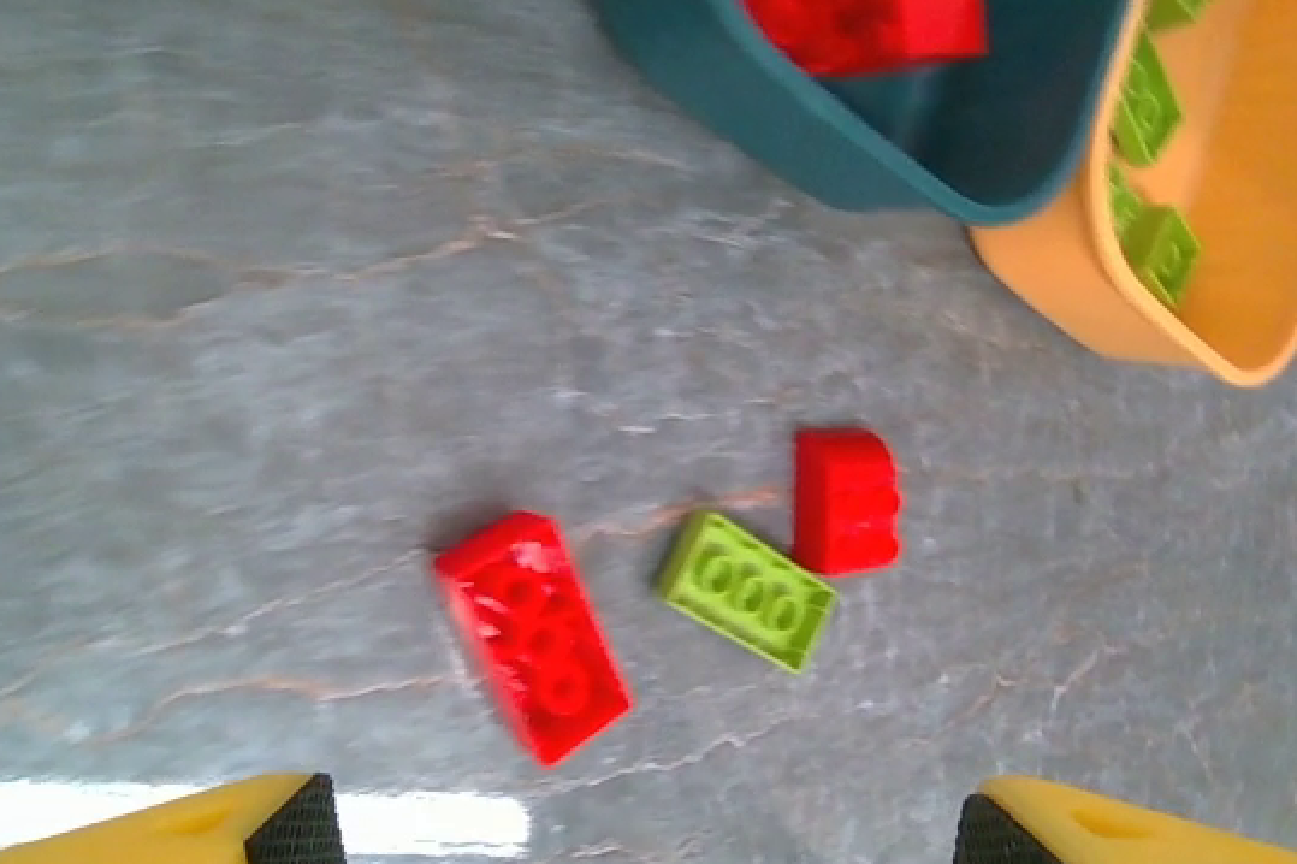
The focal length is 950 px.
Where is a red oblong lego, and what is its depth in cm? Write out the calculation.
Pixel: (511, 586)
Edge pixels: (484, 530), (590, 738)
Apparent size = √((590 - 484)² + (738 - 530)²) = 233 px
Actual size ≈ 6.7 cm
Depth = focal length × actual size / apparent size = 950 × 6.7 / 233 = 27.3 cm
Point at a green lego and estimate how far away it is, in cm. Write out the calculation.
Pixel: (730, 581)
Edge pixels: (724, 633), (772, 546)
Apparent size = √((772 - 724)² + (633 - 546)²) = 99 px
Actual size ≈ 3.2 cm
Depth = focal length × actual size / apparent size = 950 × 3.2 / 99 = 30.7 cm
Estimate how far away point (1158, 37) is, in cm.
40.6
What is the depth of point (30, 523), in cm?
20.9
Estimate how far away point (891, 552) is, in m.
0.328
